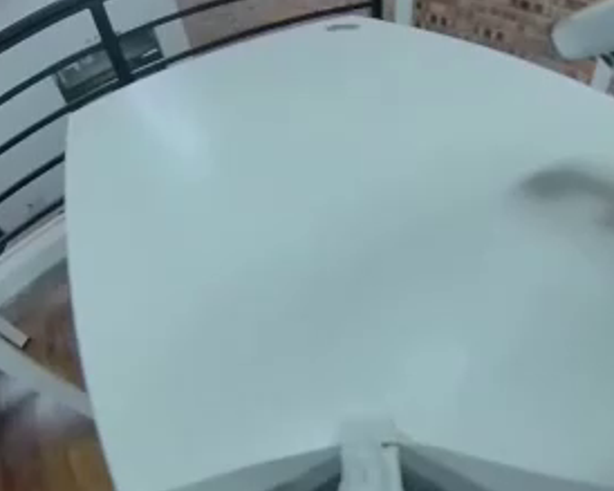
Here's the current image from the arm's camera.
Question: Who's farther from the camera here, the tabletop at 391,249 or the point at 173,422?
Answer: Of the tabletop at 391,249 and the point at 173,422, the one sitting further away is the tabletop at 391,249.

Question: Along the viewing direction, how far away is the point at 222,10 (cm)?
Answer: The point at 222,10 lies at roughly 364.4 cm from the camera.

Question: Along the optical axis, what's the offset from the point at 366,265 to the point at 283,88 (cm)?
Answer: From the viewpoint, the point at 283,88 is farther than the point at 366,265 by approximately 21.1 cm.

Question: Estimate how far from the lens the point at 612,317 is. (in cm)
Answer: The point at 612,317 appears at a camera distance of 13.8 cm.

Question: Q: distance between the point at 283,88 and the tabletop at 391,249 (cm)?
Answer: The direct distance between the point at 283,88 and the tabletop at 391,249 works out to 29.8 cm.

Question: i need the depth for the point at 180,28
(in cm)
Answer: Relative to the camera, the point at 180,28 sits at a depth of 510.8 cm.

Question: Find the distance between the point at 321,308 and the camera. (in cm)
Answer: From the viewpoint of this photo, the point at 321,308 is 18.2 cm away.

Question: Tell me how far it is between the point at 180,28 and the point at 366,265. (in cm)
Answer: The distance separating the point at 180,28 and the point at 366,265 is roughly 649.5 cm.

